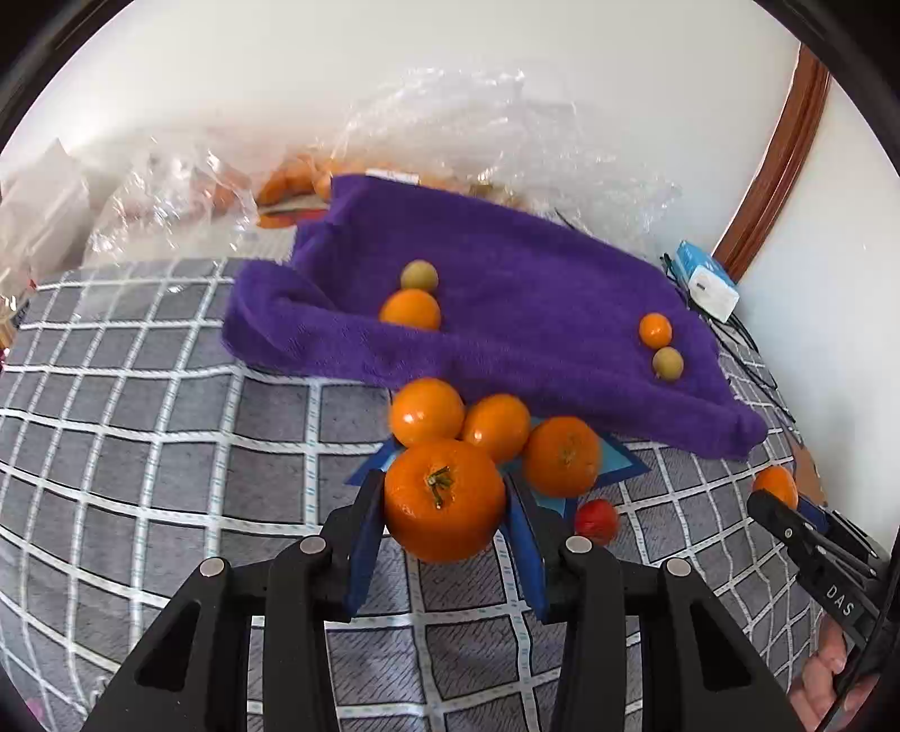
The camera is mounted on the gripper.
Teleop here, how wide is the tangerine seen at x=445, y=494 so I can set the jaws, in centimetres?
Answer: 3.7 centimetres
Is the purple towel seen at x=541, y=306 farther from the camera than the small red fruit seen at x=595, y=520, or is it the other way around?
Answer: The purple towel
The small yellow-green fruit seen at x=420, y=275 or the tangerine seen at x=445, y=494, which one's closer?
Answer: The tangerine
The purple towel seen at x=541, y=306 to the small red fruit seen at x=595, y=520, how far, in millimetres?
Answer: 170 millimetres
